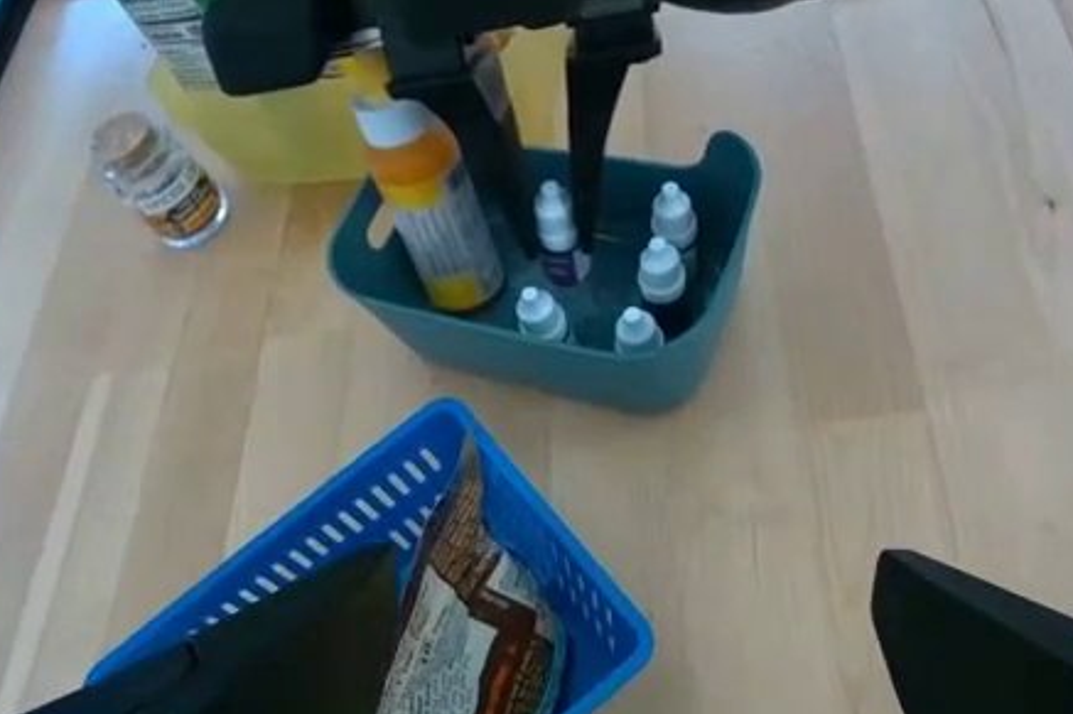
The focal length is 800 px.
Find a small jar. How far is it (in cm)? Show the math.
Location: (155, 177)
Endpoints: (129, 205), (188, 154)
Size in the image = sqrt((188 - 129)**2 + (205 - 154)**2) = 78 px
True size ~ 3.8 cm
Distance from the camera = focal length * true size / size in the image = 800 * 3.8 / 78 = 39.0 cm
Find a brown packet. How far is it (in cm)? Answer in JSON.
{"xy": [472, 683], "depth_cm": 23.4}
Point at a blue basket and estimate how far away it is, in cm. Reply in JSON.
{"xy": [369, 506], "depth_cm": 27.9}
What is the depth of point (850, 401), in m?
0.299
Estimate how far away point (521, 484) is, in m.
0.251
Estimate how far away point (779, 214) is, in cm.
34.3
